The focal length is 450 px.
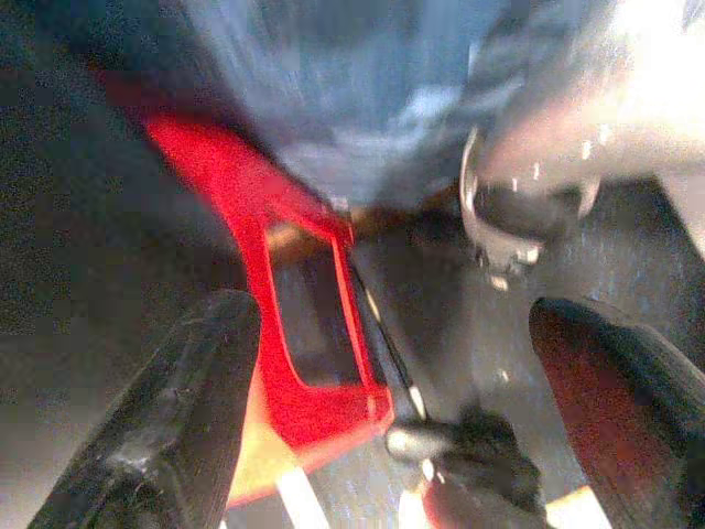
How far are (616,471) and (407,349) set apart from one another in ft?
1.989

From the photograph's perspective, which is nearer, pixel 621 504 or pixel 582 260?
pixel 621 504

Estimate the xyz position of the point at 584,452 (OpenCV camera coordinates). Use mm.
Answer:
(41, 35, 82)

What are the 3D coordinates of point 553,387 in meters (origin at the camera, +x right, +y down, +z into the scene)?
(0.043, 0.027, 0.099)

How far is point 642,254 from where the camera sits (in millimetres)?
653

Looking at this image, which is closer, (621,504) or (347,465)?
(621,504)

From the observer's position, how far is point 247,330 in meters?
0.088

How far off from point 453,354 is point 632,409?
0.613 m

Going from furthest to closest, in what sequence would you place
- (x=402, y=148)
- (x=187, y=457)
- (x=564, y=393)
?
(x=402, y=148) → (x=564, y=393) → (x=187, y=457)

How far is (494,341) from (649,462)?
62.1 centimetres

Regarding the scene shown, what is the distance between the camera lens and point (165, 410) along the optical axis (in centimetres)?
6.0

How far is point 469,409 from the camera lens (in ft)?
2.123

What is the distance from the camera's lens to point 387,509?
2.185 feet

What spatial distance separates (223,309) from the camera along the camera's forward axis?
0.085 meters

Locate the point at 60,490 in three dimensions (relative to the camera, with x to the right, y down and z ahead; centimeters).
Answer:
(-3.6, 2.7, 5.3)

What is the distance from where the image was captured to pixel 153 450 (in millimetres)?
57

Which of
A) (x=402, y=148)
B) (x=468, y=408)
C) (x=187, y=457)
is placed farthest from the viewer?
(x=468, y=408)

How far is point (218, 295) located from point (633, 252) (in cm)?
70.9

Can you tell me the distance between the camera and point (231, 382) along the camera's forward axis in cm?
7.8

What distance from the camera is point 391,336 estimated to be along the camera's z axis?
673 millimetres

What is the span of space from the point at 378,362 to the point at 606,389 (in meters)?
0.607

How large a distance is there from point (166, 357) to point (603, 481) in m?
0.076

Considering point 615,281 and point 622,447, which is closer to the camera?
point 622,447
